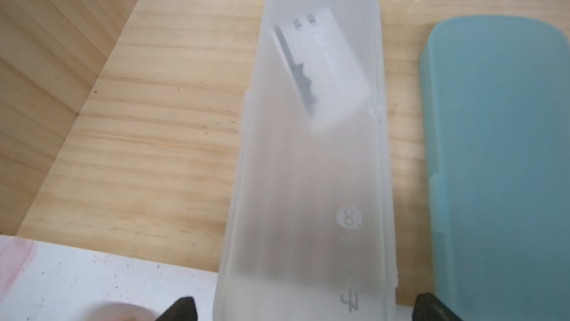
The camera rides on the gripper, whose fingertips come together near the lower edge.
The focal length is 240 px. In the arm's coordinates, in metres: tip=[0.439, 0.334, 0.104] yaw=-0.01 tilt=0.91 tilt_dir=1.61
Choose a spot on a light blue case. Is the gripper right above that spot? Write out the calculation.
Light blue case: at (542, 262)
Spot straight below the gripper: (306, 305)
Offset right in the image ≈ 0.096 m
Offset up in the image ≈ 0.015 m
Image right, in the arm's axes = (cos(yaw), sin(yaw)) = (cos(-0.01), sin(-0.01)) = (1.000, -0.010)
Image up, in the arm's axes = (-sin(yaw), cos(yaw)) = (0.010, 1.000)
Move = offset right × image right + offset up × image up = 0.096 × (1.000, -0.010) + 0.015 × (0.010, 1.000) = (0.096, 0.014) m
Goal = tip + move = (0.439, 0.334) + (0.096, 0.014) = (0.535, 0.348) m
Length of the move = √(0.096² + 0.014²) = 0.097 m
Lined up (within 0.02 m)? 0.097 ≥ 0.02, so no
